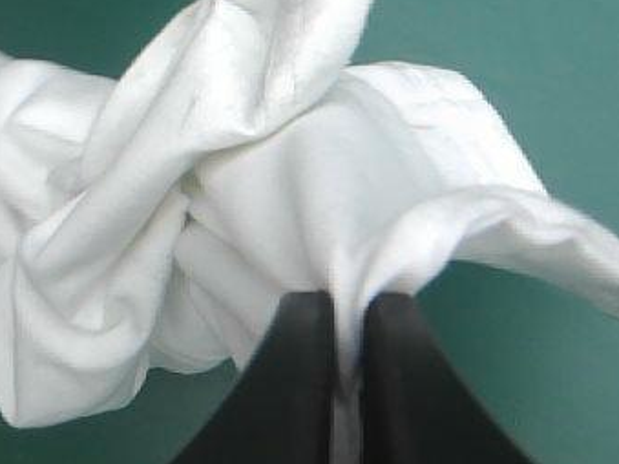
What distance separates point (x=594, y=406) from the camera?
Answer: 33.4 centimeters
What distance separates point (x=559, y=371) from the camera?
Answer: 33.6 centimeters
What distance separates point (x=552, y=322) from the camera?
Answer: 33.7 centimeters
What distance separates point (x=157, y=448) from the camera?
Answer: 35.4 centimeters
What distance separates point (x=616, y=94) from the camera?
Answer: 33.6 centimeters
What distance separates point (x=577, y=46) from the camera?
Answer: 33.9 centimeters
